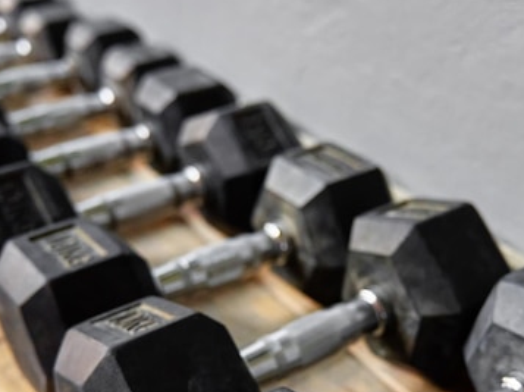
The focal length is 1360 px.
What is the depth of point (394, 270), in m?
1.013
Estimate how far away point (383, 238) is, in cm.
102.2
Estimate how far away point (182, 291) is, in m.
1.100
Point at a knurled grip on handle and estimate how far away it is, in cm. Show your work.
Location: (310, 338)
Edges: (248, 366), (376, 310)
Apparent span = sqrt((376 - 248)^2 + (366 - 310)^2) = 140 px
Actual span: about 10.4 cm
Depth = focal length * actual span / apparent span = 1360 * 10.4 / 140 = 101.0 cm
